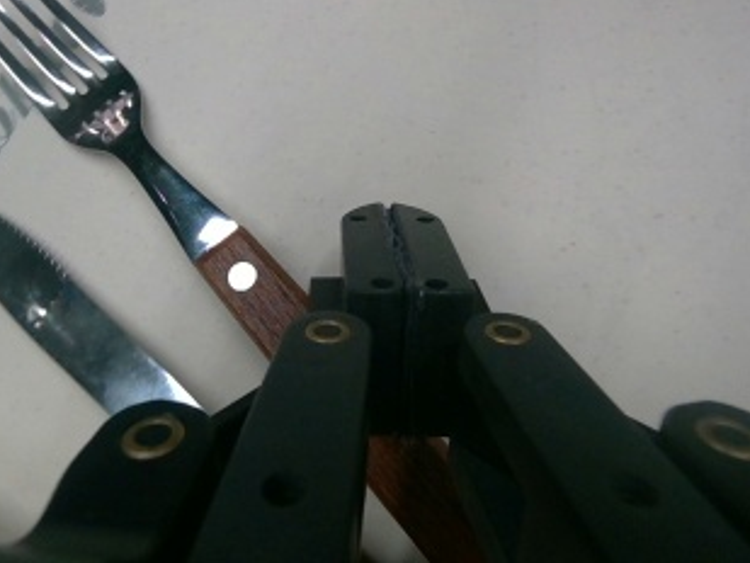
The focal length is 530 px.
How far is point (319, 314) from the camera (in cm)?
8.1
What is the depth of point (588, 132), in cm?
11.7
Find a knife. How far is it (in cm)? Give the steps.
Position in the image: (37, 297)
Edges: (26, 332), (74, 284)
Apparent size = sqrt((74 - 26)^2 + (332 - 284)^2) = 68 px
Physical size ≈ 1.4 cm
Distance = focal length * physical size / apparent size = 530 * 1.4 / 68 = 10.9 cm
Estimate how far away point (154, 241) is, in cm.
12.3
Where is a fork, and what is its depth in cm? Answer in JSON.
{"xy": [98, 95], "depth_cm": 13.9}
